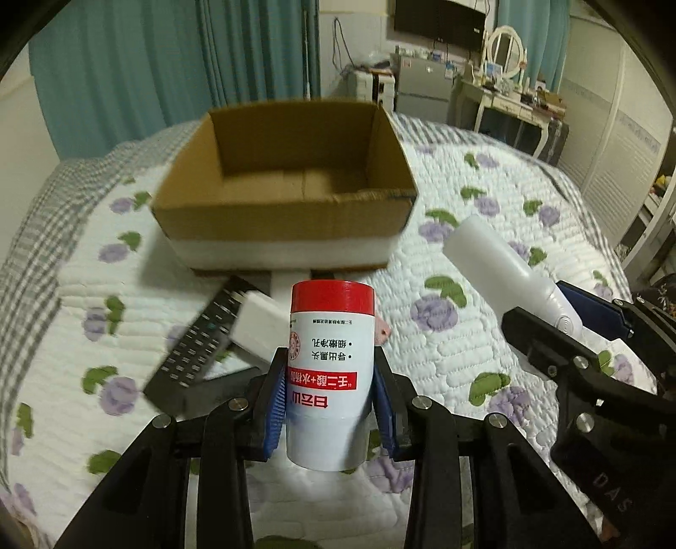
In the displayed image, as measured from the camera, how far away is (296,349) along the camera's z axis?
99 mm

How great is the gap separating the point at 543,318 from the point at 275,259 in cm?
20.6

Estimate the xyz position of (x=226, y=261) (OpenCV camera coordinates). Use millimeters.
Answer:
(-94, -25, 228)

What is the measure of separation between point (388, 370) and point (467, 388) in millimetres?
144

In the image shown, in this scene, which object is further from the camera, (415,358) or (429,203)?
(429,203)

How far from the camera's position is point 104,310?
0.688ft

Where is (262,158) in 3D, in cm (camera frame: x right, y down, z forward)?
(-9.1, -18.2, 32.3)

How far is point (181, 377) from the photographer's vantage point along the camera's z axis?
184mm

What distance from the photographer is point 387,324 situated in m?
0.23

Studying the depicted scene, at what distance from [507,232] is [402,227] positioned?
20.8 cm

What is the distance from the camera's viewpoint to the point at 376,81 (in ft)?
4.10

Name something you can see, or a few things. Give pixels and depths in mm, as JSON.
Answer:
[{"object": "red cap", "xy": [333, 297], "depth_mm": 98}, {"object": "black remote", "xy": [194, 345], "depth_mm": 203}, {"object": "open cardboard box", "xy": [287, 177], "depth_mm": 335}, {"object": "white charger block", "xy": [257, 325], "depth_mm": 208}]

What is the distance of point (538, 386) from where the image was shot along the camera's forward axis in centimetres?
17.5

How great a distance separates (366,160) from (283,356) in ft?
1.03

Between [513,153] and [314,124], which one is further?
[513,153]

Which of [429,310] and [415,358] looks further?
[429,310]

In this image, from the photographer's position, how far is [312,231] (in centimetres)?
19.9

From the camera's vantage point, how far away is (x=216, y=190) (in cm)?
30.6
